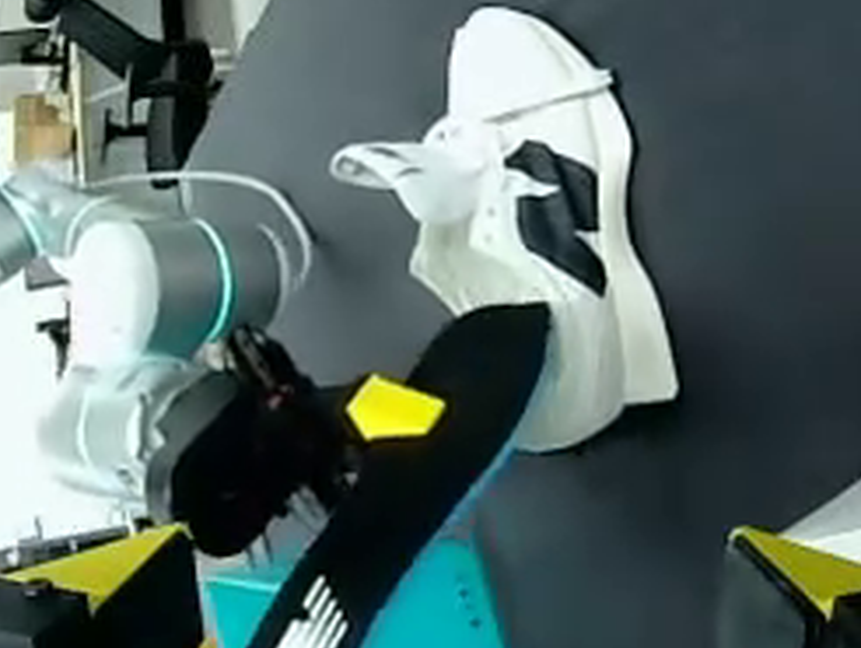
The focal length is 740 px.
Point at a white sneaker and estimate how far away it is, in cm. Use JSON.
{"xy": [519, 176], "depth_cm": 42.4}
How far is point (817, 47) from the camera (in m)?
0.336
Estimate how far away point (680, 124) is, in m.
0.412
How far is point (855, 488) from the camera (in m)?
0.260
